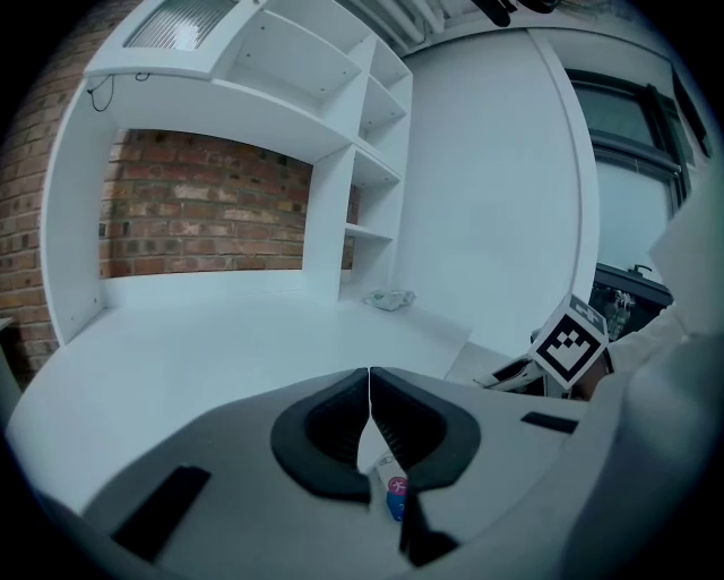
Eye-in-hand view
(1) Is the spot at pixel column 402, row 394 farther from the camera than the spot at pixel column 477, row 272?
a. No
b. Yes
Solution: a
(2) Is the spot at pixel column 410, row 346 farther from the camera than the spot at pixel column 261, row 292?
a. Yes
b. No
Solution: b
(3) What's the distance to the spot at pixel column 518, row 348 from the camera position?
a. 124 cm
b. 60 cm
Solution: b
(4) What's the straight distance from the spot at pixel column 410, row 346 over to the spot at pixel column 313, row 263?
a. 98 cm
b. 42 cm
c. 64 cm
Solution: b
